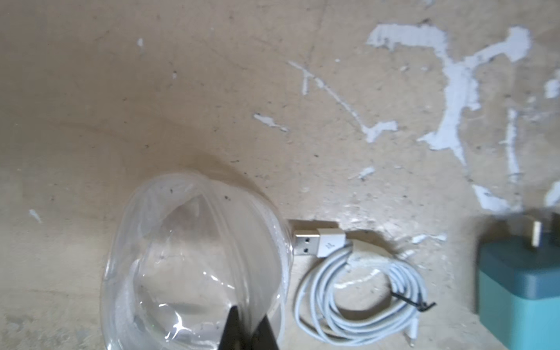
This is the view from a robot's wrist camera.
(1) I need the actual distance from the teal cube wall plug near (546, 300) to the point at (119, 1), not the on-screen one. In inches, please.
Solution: It's about 8.9 inches.
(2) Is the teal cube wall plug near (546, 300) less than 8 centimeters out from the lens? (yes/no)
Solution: No.
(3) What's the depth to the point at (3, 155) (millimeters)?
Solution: Roughly 117 millimeters.
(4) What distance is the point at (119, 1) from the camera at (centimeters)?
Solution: 11.0 centimeters or so.
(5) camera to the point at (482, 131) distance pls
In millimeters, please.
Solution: It's roughly 141 millimeters from the lens.
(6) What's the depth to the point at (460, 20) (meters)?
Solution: 0.129 meters from the camera.
